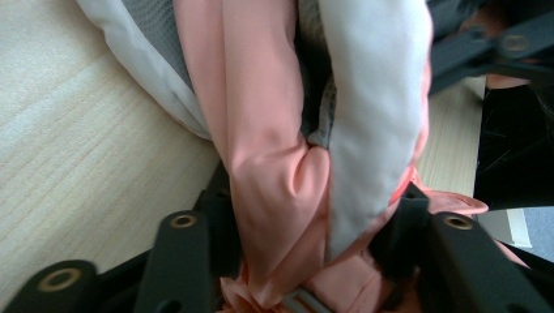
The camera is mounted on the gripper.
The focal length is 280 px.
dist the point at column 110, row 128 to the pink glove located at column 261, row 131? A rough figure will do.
Roughly 2 in
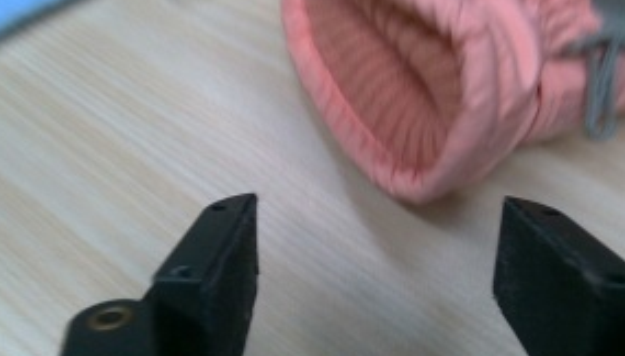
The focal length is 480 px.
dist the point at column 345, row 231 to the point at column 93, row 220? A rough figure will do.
Roughly 3 in
